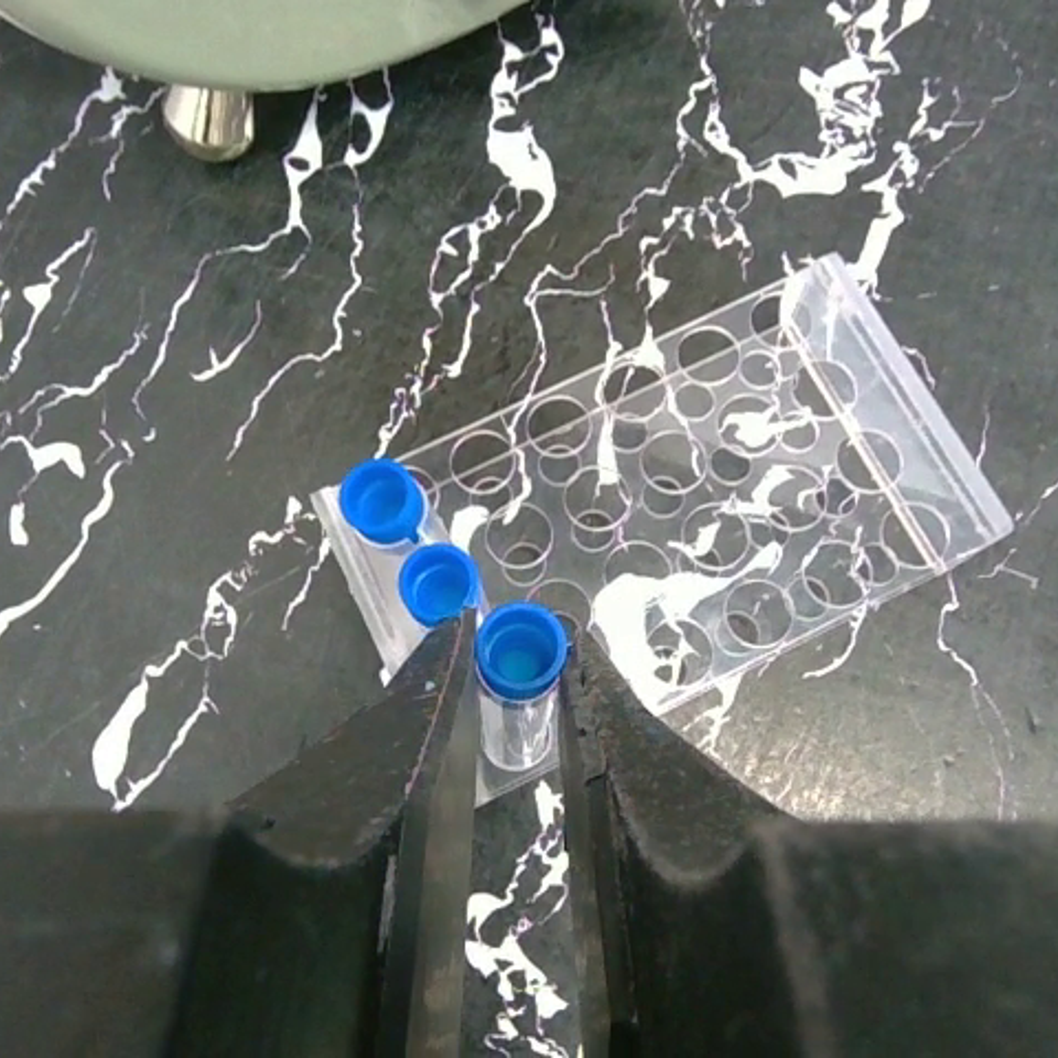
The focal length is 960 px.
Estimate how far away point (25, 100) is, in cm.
28.5
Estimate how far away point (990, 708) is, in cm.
22.4
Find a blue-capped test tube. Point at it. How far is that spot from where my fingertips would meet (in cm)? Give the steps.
Where the fingertips would meet: at (516, 652), depth ≈ 14.9 cm
Blue-capped test tube: at (382, 497), depth ≈ 15.3 cm
Ahead = object depth − fingertip depth = 15.3 − 14.9 = 0.4 cm
Right of the fingertips ≈ -2.2 cm
Down from the fingertips ≈ -2.4 cm
Total distance = √(ahead² + right² + down²) = √(0.4² + (-2.2)² + (-2.4)²) = 3.3 cm
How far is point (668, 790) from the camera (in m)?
0.085
